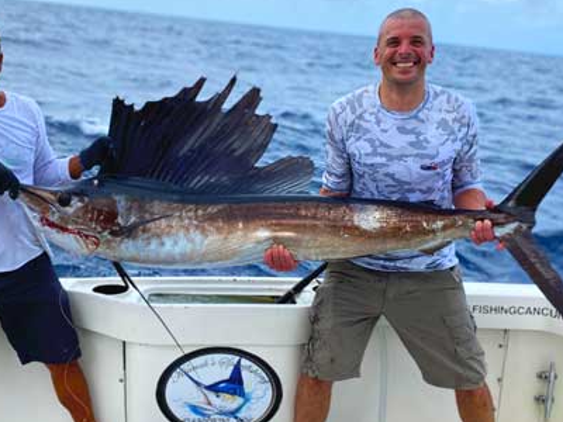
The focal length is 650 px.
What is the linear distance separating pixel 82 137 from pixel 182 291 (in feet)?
18.8

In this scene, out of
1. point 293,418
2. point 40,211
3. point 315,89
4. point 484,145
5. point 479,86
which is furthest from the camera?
point 479,86

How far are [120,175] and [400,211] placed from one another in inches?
29.5

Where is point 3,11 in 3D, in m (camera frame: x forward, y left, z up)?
(40.40, 17.81, 12.75)

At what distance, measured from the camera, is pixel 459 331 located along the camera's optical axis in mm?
1869

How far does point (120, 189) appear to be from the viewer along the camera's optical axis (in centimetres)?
170

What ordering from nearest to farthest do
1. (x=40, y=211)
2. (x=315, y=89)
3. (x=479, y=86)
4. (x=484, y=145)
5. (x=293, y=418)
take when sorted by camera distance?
(x=40, y=211), (x=293, y=418), (x=484, y=145), (x=315, y=89), (x=479, y=86)

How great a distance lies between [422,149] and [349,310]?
0.50 meters

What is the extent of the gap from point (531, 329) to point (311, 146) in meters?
5.85

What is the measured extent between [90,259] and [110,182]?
2.24 meters

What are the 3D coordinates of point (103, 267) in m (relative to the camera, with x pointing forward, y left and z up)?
(3.78, 1.04, -0.33)

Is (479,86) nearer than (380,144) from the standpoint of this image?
No

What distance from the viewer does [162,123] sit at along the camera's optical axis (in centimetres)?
176

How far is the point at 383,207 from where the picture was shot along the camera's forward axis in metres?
1.73

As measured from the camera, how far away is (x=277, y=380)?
78.6 inches

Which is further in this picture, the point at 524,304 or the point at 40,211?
the point at 524,304

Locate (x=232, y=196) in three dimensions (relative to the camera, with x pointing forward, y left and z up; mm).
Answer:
(1738, 130, 40)

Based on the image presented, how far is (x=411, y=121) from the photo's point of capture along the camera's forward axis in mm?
1808

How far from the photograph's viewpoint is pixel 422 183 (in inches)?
72.3

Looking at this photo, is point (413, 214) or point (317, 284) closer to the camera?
point (413, 214)

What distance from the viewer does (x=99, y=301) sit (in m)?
1.93

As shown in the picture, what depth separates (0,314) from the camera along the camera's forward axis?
71.1 inches

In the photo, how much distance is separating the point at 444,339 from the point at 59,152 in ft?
17.6
